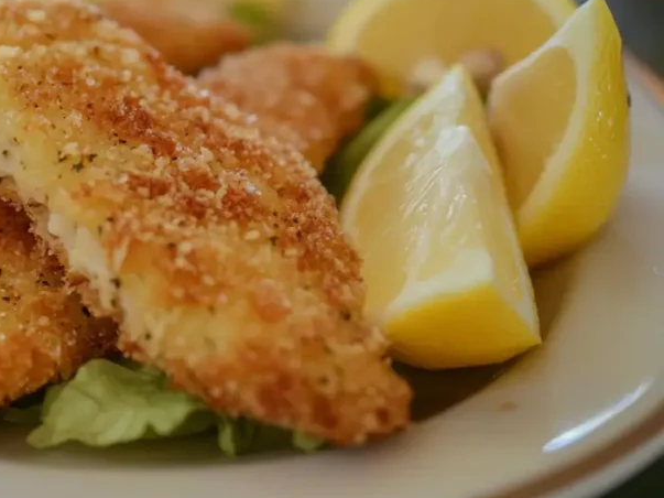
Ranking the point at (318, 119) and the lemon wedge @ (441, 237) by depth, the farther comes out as the point at (318, 119).
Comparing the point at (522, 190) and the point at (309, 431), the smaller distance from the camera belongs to the point at (309, 431).
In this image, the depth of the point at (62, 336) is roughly 31 cm.
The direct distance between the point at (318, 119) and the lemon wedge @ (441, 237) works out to 8 cm.
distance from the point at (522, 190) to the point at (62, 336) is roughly 10 cm
